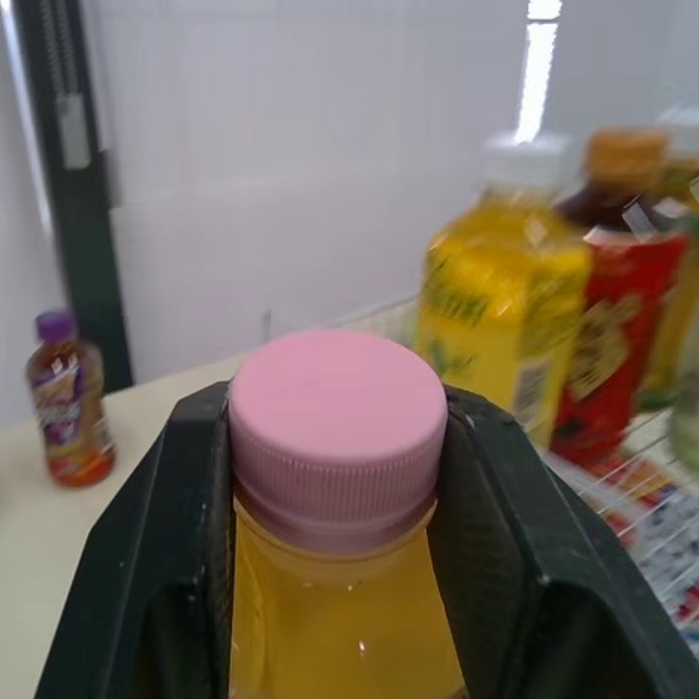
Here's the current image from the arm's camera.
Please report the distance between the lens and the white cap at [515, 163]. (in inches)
The camera is 8.4 in from the white cap at [515, 163].

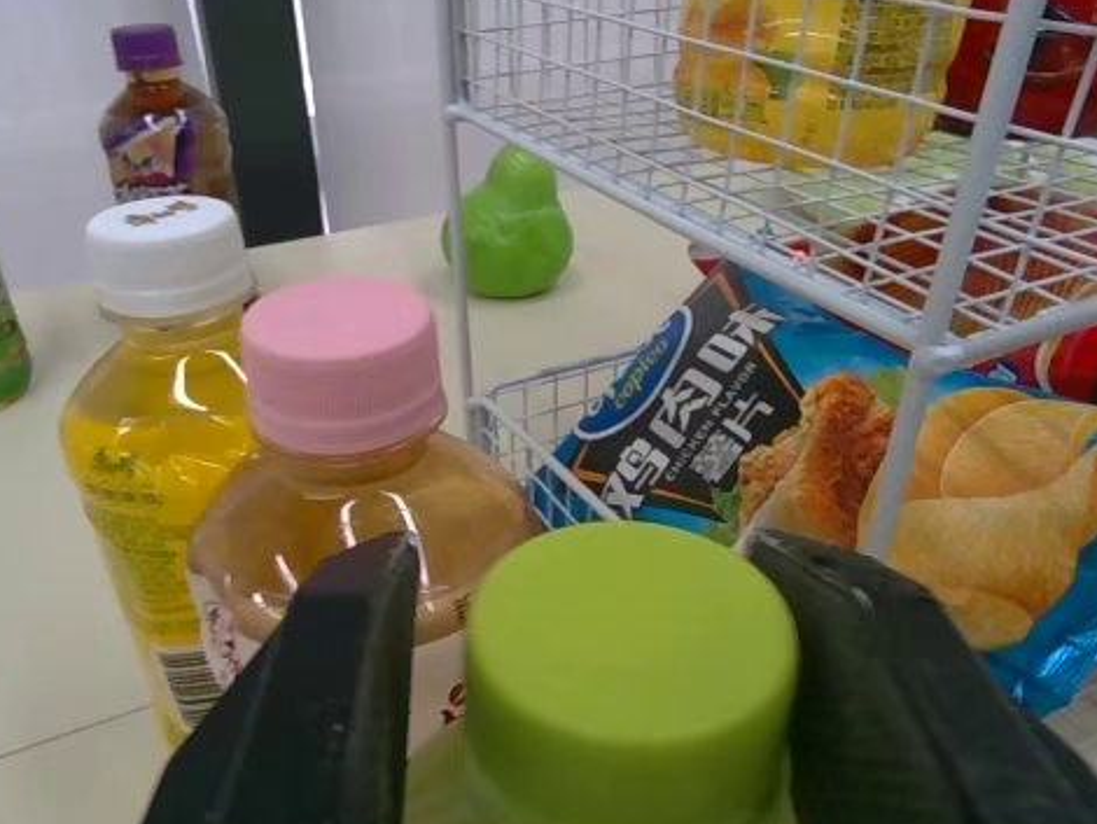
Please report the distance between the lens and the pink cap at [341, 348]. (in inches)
The camera is 5.1 in from the pink cap at [341, 348].

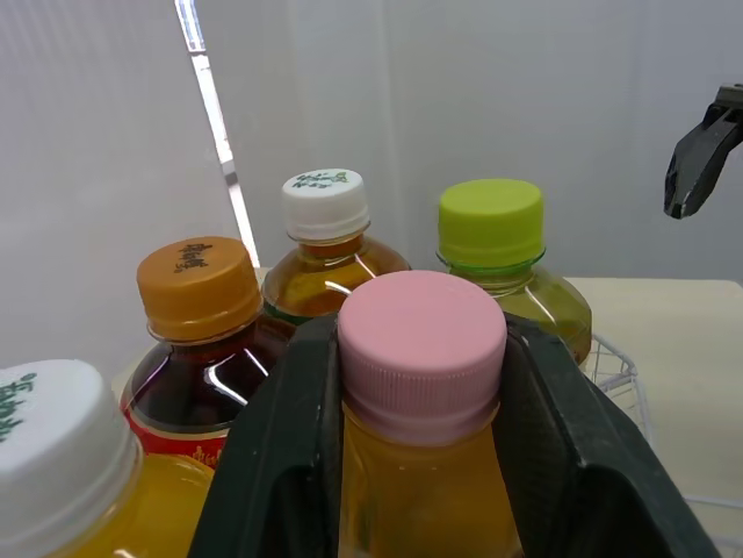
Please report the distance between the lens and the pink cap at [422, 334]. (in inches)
The camera is 3.1 in from the pink cap at [422, 334].

